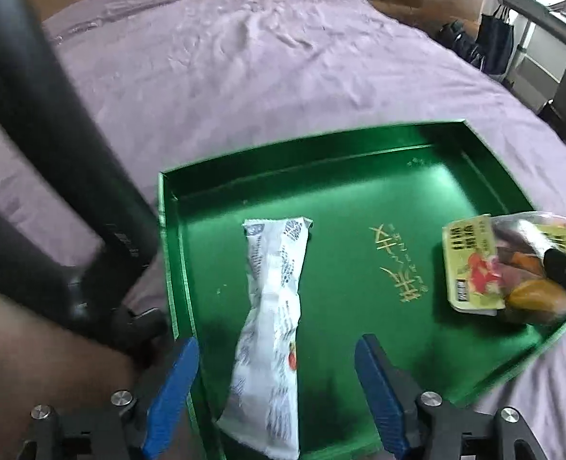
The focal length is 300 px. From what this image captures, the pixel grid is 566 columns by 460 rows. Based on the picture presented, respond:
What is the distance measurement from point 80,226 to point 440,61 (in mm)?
589

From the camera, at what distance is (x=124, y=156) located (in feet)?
0.87

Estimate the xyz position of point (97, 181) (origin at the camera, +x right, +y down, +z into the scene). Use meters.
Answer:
(-0.059, -0.017, 0.081)

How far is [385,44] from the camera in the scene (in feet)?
1.45

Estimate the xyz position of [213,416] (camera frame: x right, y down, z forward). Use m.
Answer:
(-0.041, 0.109, 0.146)

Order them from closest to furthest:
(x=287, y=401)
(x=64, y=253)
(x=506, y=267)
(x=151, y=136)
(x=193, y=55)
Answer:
(x=287, y=401)
(x=506, y=267)
(x=64, y=253)
(x=151, y=136)
(x=193, y=55)

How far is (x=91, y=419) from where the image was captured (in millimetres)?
57

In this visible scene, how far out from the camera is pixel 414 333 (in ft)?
0.57

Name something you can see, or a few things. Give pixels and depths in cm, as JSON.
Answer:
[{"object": "green tray", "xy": [368, 145], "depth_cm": 25.6}]

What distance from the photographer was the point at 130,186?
9.9 centimetres

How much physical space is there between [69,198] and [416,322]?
200mm

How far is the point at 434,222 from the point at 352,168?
85mm

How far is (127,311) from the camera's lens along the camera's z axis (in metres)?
0.17

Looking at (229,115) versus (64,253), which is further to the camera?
(229,115)

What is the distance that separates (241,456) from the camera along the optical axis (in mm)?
132

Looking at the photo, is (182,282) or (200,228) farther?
(200,228)

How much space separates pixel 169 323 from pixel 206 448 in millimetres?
90

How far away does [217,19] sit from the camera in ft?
1.63
